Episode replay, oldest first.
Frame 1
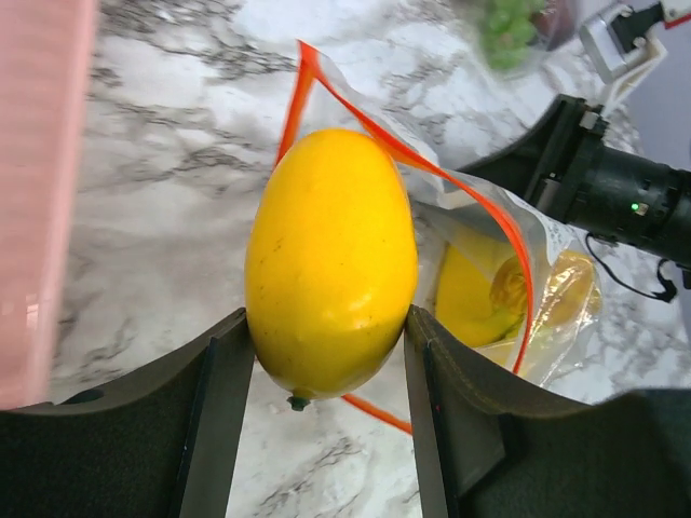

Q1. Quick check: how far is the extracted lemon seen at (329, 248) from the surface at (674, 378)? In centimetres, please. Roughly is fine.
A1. 63 cm

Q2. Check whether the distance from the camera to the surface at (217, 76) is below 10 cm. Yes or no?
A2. no

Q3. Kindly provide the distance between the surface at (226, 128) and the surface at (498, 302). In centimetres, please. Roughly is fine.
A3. 22 cm

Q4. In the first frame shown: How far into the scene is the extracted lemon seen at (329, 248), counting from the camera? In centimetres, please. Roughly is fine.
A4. 12 cm

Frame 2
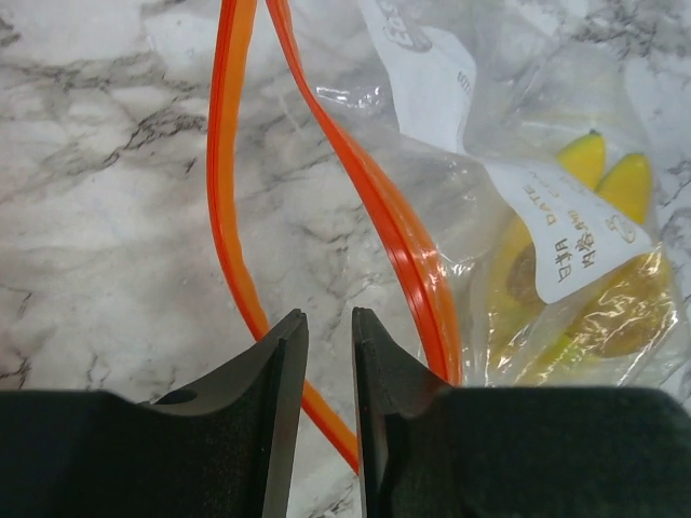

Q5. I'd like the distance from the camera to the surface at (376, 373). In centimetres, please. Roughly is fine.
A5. 9 cm

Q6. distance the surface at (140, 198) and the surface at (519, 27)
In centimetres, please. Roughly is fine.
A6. 27 cm

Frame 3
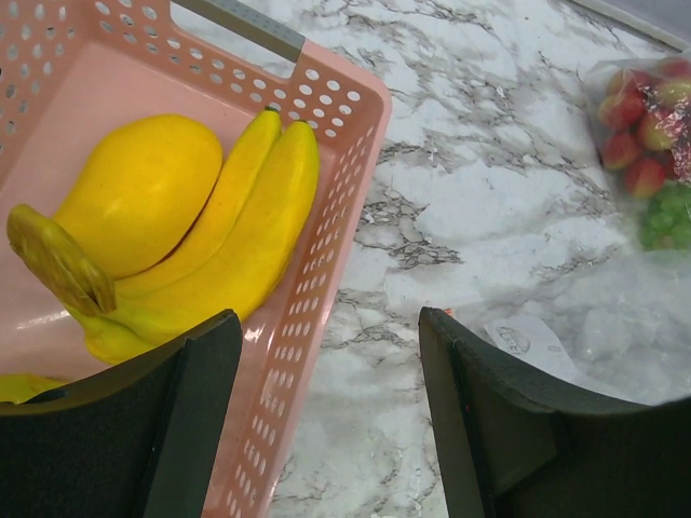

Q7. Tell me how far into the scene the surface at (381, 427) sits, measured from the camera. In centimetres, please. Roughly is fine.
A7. 31 cm

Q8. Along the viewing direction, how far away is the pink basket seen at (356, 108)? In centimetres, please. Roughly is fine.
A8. 28 cm

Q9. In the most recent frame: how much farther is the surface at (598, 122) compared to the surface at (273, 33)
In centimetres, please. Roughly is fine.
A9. 18 cm

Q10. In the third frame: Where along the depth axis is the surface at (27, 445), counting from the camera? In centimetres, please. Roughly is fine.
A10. 5 cm

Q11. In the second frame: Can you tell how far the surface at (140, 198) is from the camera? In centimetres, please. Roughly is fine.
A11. 19 cm

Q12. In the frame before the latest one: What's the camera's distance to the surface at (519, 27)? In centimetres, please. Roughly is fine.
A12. 29 cm

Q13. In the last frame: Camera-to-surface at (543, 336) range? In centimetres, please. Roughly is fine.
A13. 38 cm

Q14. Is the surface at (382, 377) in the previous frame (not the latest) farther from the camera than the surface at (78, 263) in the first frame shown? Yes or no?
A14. no

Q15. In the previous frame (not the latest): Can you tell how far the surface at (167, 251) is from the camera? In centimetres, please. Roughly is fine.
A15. 19 cm

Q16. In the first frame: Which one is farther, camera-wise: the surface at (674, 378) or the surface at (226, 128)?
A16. the surface at (674, 378)

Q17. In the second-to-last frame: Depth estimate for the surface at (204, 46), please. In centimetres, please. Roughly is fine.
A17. 20 cm

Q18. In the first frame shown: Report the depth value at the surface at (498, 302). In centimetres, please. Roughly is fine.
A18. 30 cm

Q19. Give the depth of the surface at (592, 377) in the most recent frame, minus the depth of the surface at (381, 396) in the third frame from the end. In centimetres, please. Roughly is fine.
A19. 10 cm

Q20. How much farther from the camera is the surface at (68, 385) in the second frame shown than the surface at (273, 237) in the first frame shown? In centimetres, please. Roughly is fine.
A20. 5 cm

